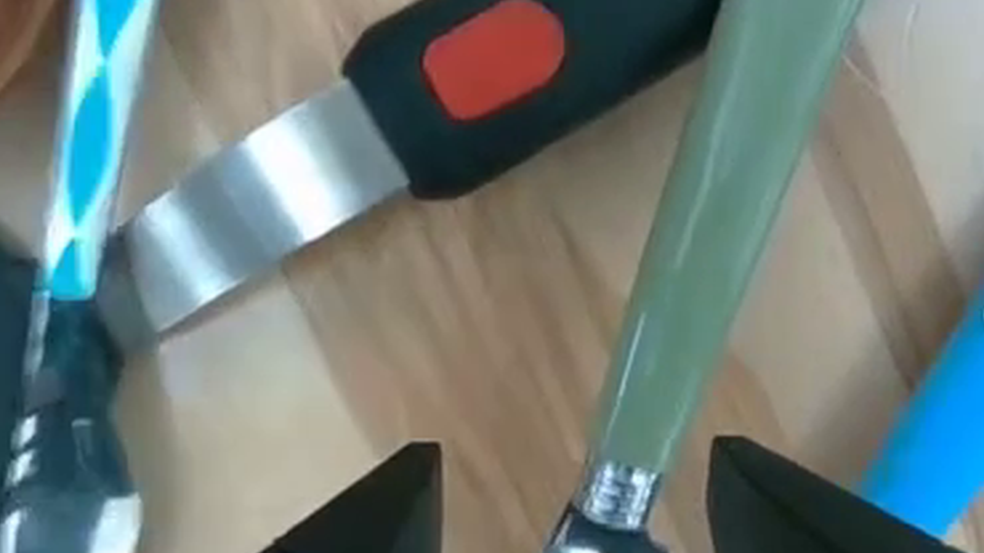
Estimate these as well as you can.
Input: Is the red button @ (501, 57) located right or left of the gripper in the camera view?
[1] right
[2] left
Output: [2] left
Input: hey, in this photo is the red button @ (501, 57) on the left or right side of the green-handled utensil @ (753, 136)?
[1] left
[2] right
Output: [1] left
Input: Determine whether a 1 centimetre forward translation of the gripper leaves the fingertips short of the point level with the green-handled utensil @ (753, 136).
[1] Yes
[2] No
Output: [1] Yes
